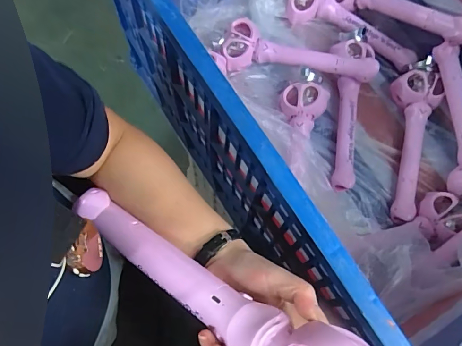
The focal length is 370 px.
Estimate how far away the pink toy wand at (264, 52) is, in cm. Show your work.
Endpoints: (209, 50), (377, 61)
Real span ~ 37.1 cm
Span in the image = sqrt((377 - 209)**2 + (61 - 50)**2) = 168 px
Distance = focal length * real span / span in the image = 370 * 37.1 / 168 = 81.7 cm
